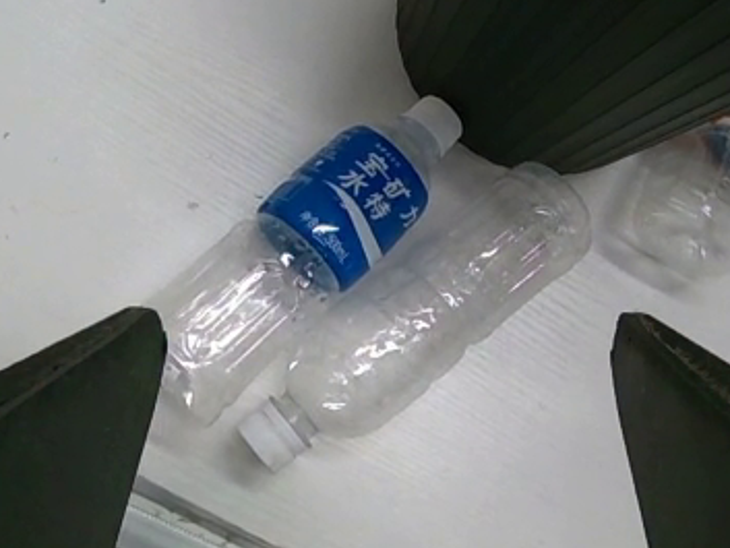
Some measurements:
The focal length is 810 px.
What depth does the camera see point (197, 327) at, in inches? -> 16.0
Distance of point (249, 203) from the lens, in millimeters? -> 450
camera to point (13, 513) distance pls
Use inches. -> 4.0
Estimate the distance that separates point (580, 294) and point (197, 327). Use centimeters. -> 22.0
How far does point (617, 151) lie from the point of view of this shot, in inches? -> 16.6
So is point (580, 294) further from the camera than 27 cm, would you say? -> Yes
